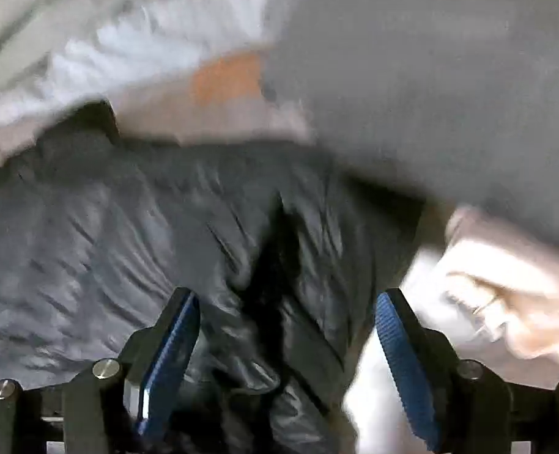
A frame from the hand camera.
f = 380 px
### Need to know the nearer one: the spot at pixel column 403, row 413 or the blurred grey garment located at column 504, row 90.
It's the blurred grey garment located at column 504, row 90.

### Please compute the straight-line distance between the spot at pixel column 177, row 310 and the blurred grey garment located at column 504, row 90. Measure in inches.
About 3.9 in.

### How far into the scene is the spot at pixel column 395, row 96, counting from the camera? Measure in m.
0.084 m, roughly.

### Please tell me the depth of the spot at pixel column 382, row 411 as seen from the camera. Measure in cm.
Somewhere near 13.1 cm.

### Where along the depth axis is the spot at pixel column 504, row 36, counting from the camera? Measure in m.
Roughly 0.068 m.

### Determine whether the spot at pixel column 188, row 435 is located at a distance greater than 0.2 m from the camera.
no

